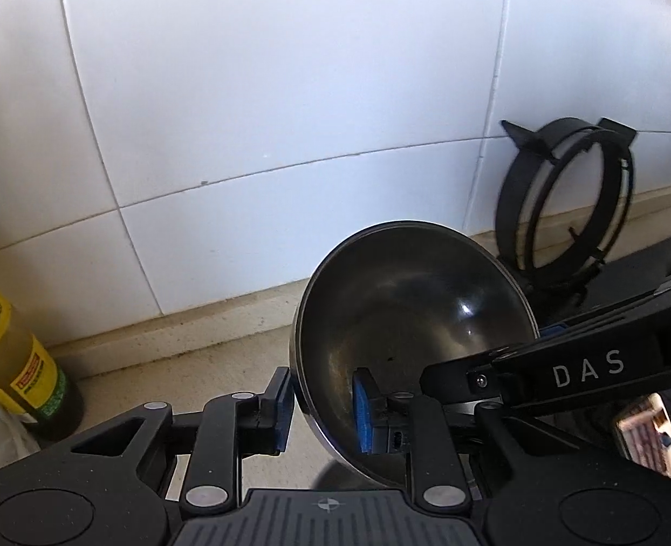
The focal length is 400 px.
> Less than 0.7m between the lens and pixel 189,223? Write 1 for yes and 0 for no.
1
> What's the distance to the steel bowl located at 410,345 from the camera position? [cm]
It's about 17.9cm away.
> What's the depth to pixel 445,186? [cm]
About 37.8cm.
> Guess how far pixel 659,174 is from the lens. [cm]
Its depth is about 53.5cm.
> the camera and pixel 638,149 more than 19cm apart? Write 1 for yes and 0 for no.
1
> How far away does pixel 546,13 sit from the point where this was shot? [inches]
Estimated at 10.8in.
